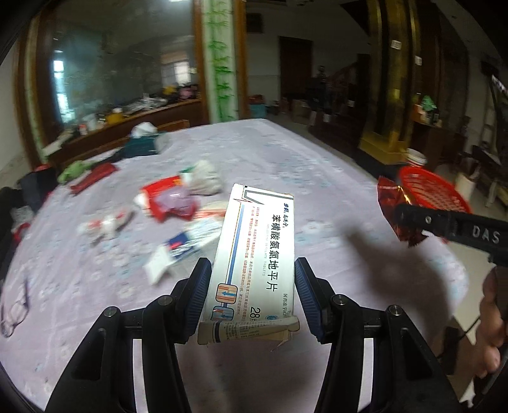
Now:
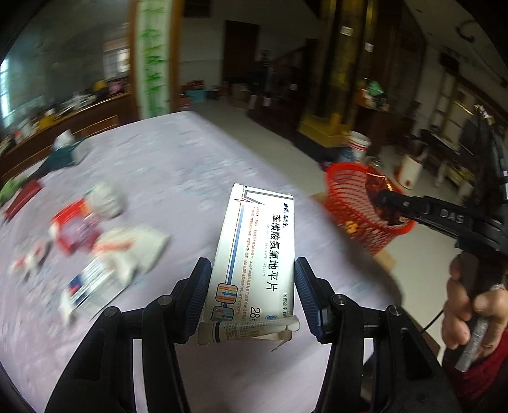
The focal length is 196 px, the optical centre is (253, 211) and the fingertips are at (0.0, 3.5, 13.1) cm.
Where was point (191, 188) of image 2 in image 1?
[287, 178]
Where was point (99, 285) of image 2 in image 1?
[209, 242]
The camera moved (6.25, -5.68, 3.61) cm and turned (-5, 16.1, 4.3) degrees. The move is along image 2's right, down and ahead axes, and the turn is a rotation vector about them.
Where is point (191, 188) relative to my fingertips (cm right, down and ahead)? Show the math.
Match in image 1: (287, 178)
Lens distortion: too large to triangulate
Depth ≈ 32.3 cm
Right of the camera ≈ -10.5 cm
Down from the camera ≈ -3.8 cm
From the fingertips = (right, down, depth) - fingertips = (-10.5, -3.8, 32.3) - (0.0, 3.5, 13.1) = (-10.5, -7.3, 19.2) cm
Between the fingers? no
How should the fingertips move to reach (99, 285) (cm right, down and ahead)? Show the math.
Match in image 1: (209, 242)
Lens distortion: too large to triangulate
Depth ≈ 14.3 cm
Right of the camera ≈ -15.7 cm
Down from the camera ≈ 7.6 cm
From the fingertips = (right, down, depth) - fingertips = (-15.7, 7.6, 14.3) - (0.0, 3.5, 13.1) = (-15.7, 4.1, 1.2) cm
Between the fingers? no
